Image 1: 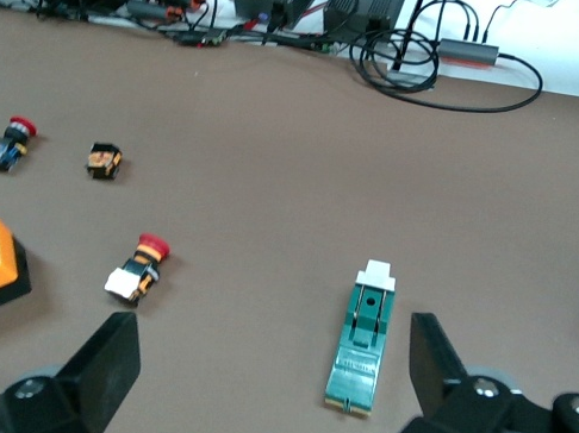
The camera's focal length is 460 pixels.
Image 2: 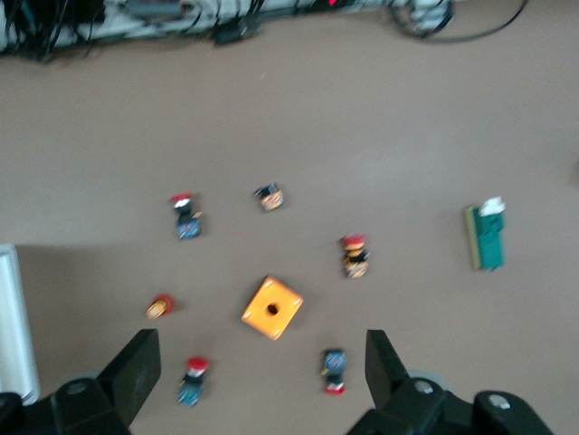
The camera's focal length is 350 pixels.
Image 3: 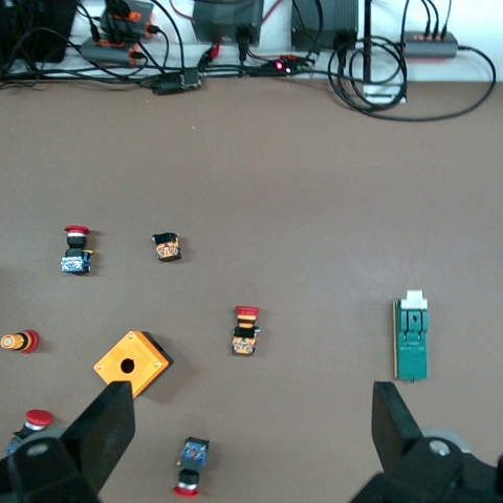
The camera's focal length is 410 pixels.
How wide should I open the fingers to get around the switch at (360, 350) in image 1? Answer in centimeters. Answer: The real width of the switch at (360, 350) in image 1 is roughly 4.2 cm.
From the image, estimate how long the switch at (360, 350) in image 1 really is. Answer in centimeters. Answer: The estimate for the length of the switch at (360, 350) in image 1 is 14.3 cm.
